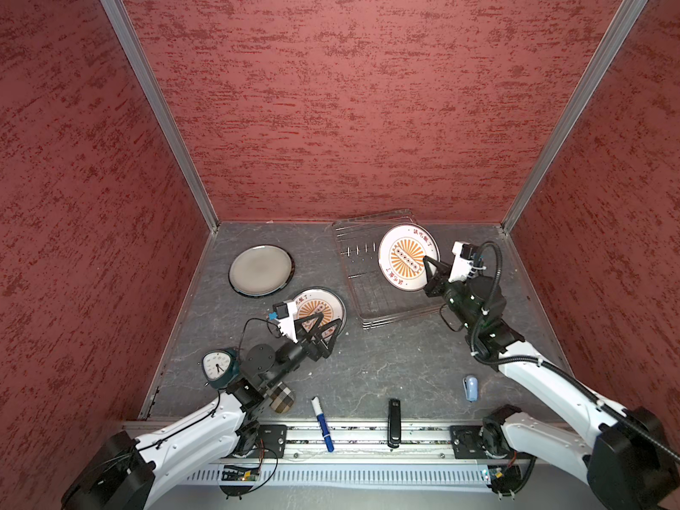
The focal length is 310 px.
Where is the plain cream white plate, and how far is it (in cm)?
(259, 270), 105.7 cm
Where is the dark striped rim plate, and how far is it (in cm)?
(258, 271), 105.5 cm
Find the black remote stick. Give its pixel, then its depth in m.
(394, 406), 0.783 m
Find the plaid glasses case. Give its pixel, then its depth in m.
(283, 398), 0.786 m
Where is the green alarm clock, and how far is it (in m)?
(223, 365), 0.833 m
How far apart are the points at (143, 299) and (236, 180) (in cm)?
51.0
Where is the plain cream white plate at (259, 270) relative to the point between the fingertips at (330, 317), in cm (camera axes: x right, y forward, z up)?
-26.1, 30.4, 9.5
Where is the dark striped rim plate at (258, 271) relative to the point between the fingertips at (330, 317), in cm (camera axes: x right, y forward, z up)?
-26.3, 30.3, 9.4
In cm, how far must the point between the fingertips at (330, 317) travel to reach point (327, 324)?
6.5
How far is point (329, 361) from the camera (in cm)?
88.8
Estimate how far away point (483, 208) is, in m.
1.231
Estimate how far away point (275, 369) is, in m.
0.617
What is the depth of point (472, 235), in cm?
122.7
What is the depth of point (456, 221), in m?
1.285
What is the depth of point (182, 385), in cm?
83.9
